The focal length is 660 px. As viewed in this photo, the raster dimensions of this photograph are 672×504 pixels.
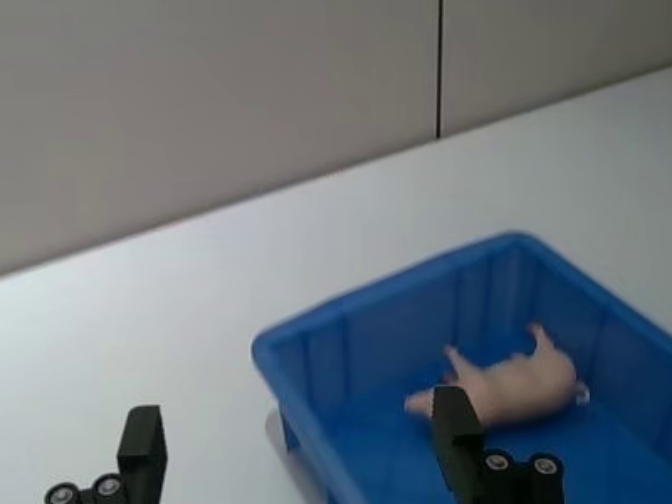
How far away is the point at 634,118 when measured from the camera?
65.5cm

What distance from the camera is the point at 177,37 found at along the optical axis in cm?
47.9

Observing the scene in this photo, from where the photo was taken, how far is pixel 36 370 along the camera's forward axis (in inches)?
16.79

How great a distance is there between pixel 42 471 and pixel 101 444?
3.4 cm

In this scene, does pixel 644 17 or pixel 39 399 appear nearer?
pixel 39 399

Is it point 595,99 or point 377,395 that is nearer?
point 377,395

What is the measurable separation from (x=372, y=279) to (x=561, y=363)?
15.1cm

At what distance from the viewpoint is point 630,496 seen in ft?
1.134

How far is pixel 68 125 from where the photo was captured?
1.562 ft

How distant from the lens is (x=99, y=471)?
0.367 metres

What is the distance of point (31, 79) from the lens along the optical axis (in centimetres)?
44.6

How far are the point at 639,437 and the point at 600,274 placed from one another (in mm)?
139

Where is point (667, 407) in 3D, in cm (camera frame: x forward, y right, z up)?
(34.1, 15.7, -7.3)

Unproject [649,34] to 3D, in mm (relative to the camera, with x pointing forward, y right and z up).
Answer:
(706, 324, 227)

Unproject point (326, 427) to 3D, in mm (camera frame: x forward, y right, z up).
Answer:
(376, -6, -96)

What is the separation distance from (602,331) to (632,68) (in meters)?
0.464

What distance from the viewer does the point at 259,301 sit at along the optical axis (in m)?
0.471

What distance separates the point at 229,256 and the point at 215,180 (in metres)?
0.083

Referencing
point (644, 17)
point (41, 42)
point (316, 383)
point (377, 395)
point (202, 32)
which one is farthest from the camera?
point (644, 17)

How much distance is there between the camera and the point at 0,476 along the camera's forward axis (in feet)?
1.198

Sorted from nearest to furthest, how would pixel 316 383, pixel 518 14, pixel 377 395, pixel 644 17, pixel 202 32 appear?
pixel 316 383 → pixel 377 395 → pixel 202 32 → pixel 518 14 → pixel 644 17

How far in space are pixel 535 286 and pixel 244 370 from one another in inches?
7.18
